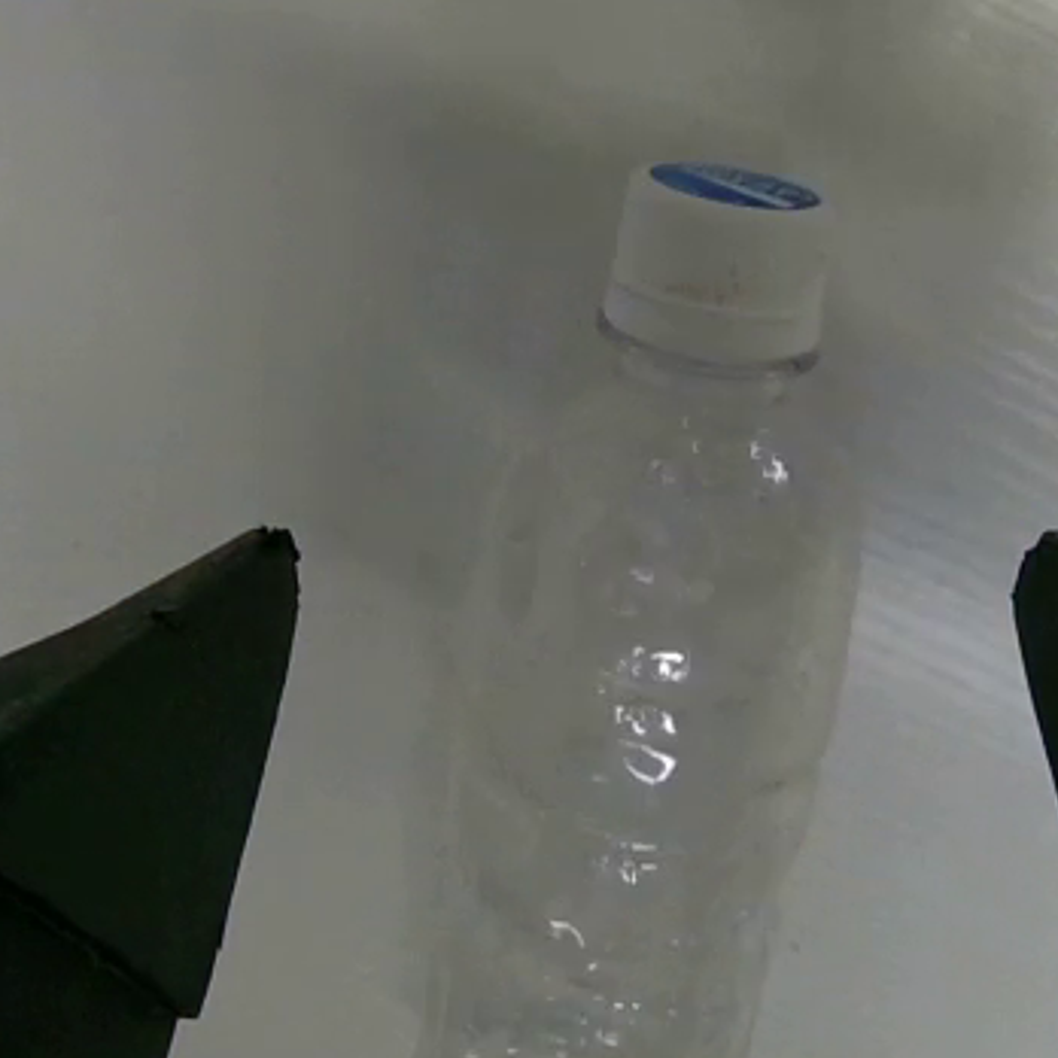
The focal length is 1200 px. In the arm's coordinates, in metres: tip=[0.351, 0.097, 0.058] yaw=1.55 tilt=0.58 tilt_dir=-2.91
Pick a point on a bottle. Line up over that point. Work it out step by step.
Bottle: pixel (664, 685)
Spot straight below the gripper: (720, 393)
Offset right in the image ≈ -0.011 m
Offset up in the image ≈ -0.061 m
Image right, in the arm's axes = (cos(yaw), sin(yaw)) = (cos(1.55), sin(1.55)) = (0.021, 1.000)
Image up, in the arm's axes = (-sin(yaw), cos(yaw)) = (-1.000, 0.021)
Move = offset right × image right + offset up × image up = -0.011 × (0.021, 1.000) + (-0.061) × (-1.000, 0.021) = (0.061, -0.012) m
Target = tip + move = (0.351, 0.097) + (0.061, -0.012) = (0.412, 0.085) m
Length of the move = √(0.061² + (-0.012)²) = 0.062 m
Already lined up (within 0.02 m)? 0.062 ≥ 0.02, so no
